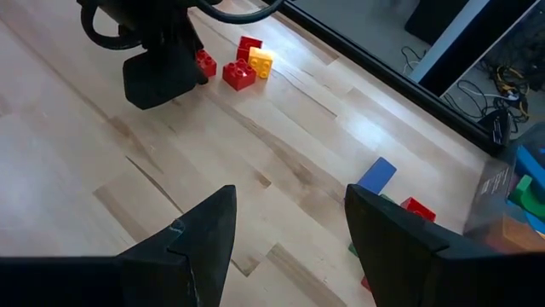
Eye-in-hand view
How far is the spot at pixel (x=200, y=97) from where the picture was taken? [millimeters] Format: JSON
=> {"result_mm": 346}
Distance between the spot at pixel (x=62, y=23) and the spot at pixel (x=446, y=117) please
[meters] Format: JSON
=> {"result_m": 0.557}
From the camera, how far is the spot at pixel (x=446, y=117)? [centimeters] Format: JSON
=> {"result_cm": 41.3}
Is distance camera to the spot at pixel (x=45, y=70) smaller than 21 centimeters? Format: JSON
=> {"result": false}
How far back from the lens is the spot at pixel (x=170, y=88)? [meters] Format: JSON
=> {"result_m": 0.237}
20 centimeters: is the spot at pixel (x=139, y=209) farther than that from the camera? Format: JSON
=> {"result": true}
